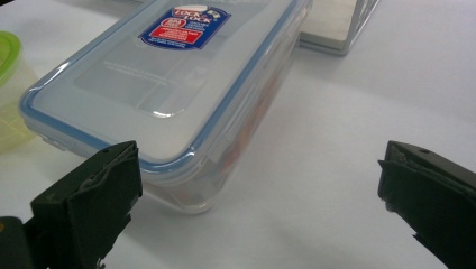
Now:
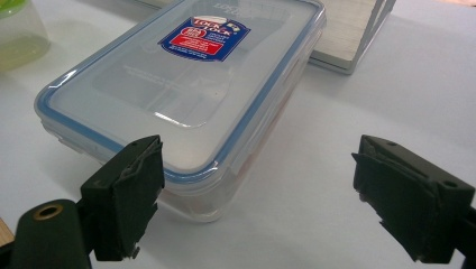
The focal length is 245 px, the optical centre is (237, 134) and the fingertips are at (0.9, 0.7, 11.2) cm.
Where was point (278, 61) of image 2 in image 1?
[259, 44]
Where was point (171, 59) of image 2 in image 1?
[151, 52]
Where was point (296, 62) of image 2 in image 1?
[279, 43]
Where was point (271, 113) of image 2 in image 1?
[252, 97]
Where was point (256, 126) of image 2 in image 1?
[235, 110]
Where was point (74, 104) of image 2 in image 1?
[57, 104]
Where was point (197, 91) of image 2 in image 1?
[176, 81]
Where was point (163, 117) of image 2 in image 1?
[142, 109]
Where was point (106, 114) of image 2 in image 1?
[86, 111]
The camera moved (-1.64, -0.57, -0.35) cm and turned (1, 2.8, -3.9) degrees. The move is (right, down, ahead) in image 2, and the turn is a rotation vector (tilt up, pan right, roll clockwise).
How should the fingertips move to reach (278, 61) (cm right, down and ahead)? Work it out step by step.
In image 1: (259, 44)
Lens distortion: small
Without the rotation = (259, 44) rotated by (-1, -2.8, 3.9) degrees = (253, 50)
Shift in x = 253 - 278 = -25 px
Pixels from centre = 253 - 237 = 16 px
Depth = (focal length · move right - pixels from centre · move ahead) / shift = (245 · (-1.64) - 16 · (-0.35)) / (-25) = (-401.8 - (-5.6)) / (-25) = -396.2 / (-25) = 15.8 cm
Right of the camera = (x - centre x) · depth / focal length = (278 - 237) · 15.8 / 245 = 2.6 cm
Down from the camera = (y - centre y) · depth / focal length = (61 - 134) · 15.8 / 245 = -4.7 cm
Offset = (right, down, depth) - fingertips = (2.6, -4.7, 15.8) - (0.9, 0.7, 11.2) = (1.7, -5.4, 4.6) cm
Between the fingers? no
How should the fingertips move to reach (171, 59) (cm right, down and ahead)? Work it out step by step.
In image 1: (151, 52)
Lens distortion: small
Without the rotation = (151, 52) rotated by (-1, -2.8, 3.9) degrees = (144, 49)
Shift in x = 144 - 171 = -27 px
Pixels from centre = 144 - 237 = -93 px
Depth = (focal length · move right - pixels from centre · move ahead) / shift = (245 · (-1.64) - (-93) · (-0.35)) / (-27) = (-401.8 - 32.55) / (-27) = -434.35 / (-27) = 16.1 cm
Right of the camera = (x - centre x) · depth / focal length = (171 - 237) · 16.1 / 245 = -4.3 cm
Down from the camera = (y - centre y) · depth / focal length = (59 - 134) · 16.1 / 245 = -4.9 cm
Offset = (right, down, depth) - fingertips = (-4.3, -4.9, 16.1) - (0.9, 0.7, 11.2) = (-5.2, -5.6, 4.9) cm
Between the fingers? no
